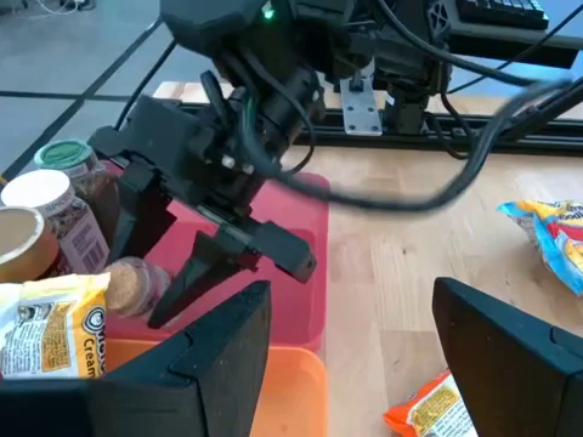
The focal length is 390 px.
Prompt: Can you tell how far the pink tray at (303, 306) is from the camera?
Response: Along the camera's viewing axis, the pink tray at (303, 306) is 13.8 inches out.

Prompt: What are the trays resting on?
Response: A light wooden table

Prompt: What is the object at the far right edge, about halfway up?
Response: A blue and yellow snack bag

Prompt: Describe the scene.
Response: A black robot arm reaches over a pink tray on a light wooden table, next to a small corked jar. Several jars and a yellow packet are on the left, with an orange tray at the bottom and more snack packets on the right. The dark jaws of the gripper holding the camera show at the bottom of the picture.

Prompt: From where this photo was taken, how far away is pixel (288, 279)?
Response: The camera depth at pixel (288, 279) is 14.6 inches.

